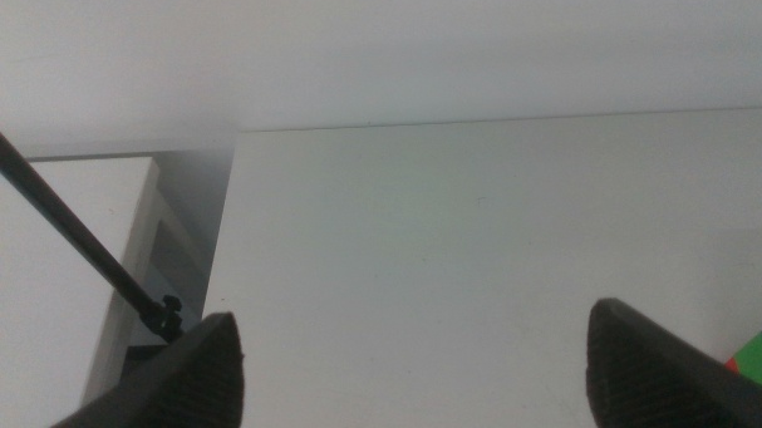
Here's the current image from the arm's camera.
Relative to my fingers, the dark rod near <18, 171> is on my left.
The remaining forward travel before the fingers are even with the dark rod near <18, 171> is 0.28 meters.
